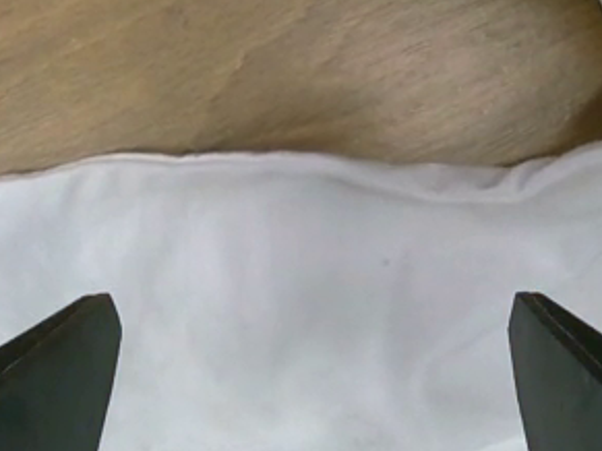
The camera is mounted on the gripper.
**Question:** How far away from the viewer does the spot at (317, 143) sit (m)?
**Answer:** Estimated at 0.220 metres.

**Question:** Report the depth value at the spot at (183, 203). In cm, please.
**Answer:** The spot at (183, 203) sits about 22.1 centimetres away.

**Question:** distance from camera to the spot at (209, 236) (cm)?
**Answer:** The camera is 22.2 centimetres from the spot at (209, 236).

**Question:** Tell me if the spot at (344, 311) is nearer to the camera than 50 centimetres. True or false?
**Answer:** True

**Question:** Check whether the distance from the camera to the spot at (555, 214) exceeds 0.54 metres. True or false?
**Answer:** False

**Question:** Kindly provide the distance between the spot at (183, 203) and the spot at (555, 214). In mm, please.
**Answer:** That's roughly 101 millimetres.

